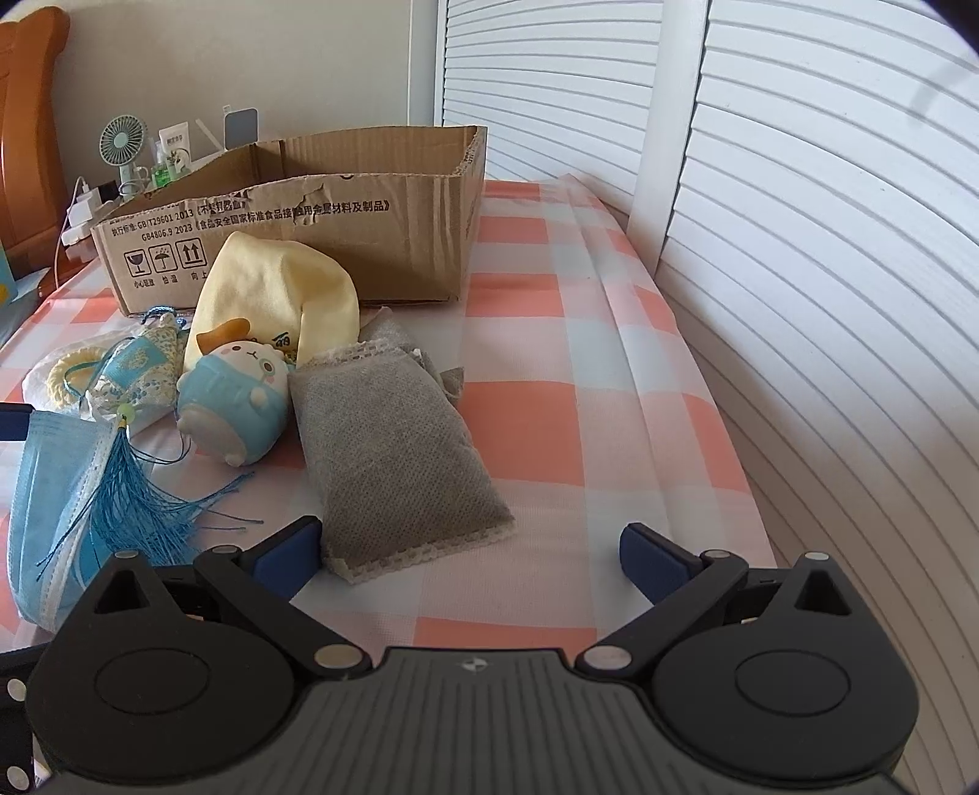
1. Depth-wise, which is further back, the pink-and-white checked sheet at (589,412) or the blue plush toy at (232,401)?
the pink-and-white checked sheet
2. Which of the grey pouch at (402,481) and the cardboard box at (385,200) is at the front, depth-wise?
the grey pouch
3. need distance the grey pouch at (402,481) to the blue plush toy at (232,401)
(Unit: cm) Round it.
about 7cm
